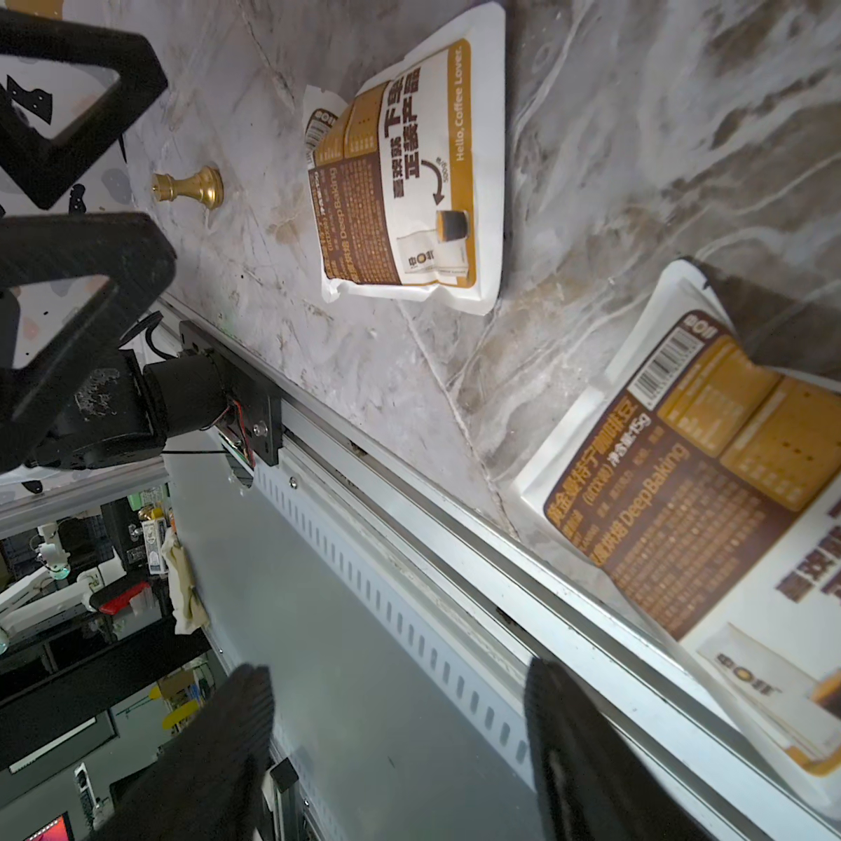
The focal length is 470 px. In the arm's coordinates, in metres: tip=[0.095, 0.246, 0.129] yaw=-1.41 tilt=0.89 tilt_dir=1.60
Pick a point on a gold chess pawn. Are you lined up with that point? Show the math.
Gold chess pawn: at (188, 187)
Spot straight below the gripper: (612, 530)
Error right in the picture ≈ -0.349 m
Error up in the picture ≈ 0.105 m
Picture right, in the arm's axes = (cos(yaw), sin(yaw)) = (cos(-1.41), sin(-1.41)) = (0.160, -0.987)
Picture up, in the arm's axes = (-sin(yaw), cos(yaw)) = (0.987, 0.160)
Move = error right × picture right + error up × picture up = -0.349 × (0.160, -0.987) + 0.105 × (0.987, 0.160) = (0.048, 0.361) m
New position = tip + move = (0.095, 0.246) + (0.048, 0.361) = (0.143, 0.607) m
Distance to move = √(0.048² + 0.361²) = 0.364 m
Lined up (within 0.02 m)? 0.364 ≥ 0.02, so no
